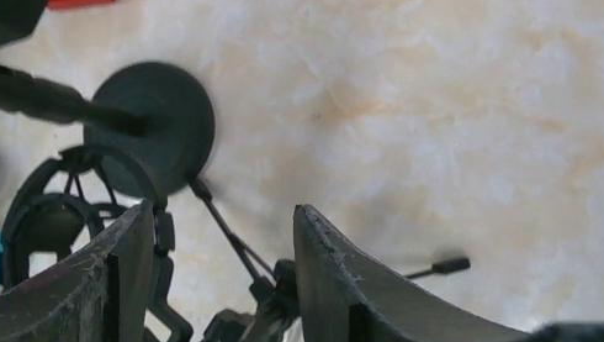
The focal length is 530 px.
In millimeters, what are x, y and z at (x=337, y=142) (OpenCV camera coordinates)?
(24, -21, 389)

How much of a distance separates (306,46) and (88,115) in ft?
0.549

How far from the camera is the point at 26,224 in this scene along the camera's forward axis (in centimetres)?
22.4

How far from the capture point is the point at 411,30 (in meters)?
0.384

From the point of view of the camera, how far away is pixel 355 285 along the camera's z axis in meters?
0.090

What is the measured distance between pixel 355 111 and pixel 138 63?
173 mm

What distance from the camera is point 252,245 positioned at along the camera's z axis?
1.298ft

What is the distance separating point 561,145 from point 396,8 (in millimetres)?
142

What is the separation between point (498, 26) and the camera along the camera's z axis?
0.373 m

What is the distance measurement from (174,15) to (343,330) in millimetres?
386

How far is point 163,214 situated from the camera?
21.9 centimetres

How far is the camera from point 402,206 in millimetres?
377

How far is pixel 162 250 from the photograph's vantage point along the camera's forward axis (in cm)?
21.3

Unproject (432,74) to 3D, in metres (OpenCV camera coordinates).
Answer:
(0.089, -0.067, 0.379)

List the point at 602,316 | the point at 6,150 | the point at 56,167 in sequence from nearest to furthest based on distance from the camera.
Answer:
the point at 56,167, the point at 602,316, the point at 6,150

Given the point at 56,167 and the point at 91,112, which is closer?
the point at 56,167

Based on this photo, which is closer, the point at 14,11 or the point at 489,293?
the point at 14,11

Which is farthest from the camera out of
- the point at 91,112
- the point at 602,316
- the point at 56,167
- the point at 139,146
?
the point at 139,146

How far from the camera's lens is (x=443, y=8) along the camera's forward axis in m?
0.381

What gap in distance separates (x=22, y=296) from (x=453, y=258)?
32.4cm

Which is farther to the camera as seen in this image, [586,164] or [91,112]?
[586,164]

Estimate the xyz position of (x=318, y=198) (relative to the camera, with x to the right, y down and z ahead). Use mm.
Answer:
(11, 19, 388)
